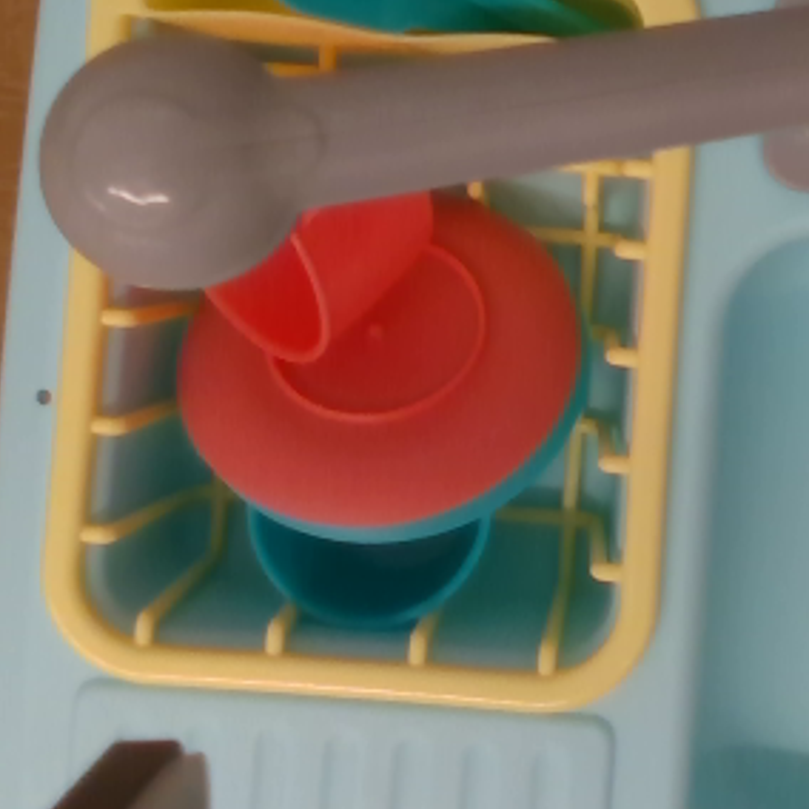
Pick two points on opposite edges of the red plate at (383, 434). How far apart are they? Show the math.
True span: about 9.4 cm
Edge pixels: (208, 462), (570, 301)
Span in pixels = sqrt((570 - 208)^2 + (462 - 301)^2) = 396 px
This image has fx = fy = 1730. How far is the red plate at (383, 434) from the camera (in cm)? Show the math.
Distance = focal length * true span / span in pixels = 1730 * 9.4 / 396 = 41.1 cm
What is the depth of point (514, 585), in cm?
44.8
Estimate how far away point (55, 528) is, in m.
0.403
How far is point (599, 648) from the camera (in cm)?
40.4
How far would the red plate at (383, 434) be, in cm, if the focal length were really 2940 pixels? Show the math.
Distance = focal length * true span / span in pixels = 2940 * 9.4 / 396 = 69.8 cm
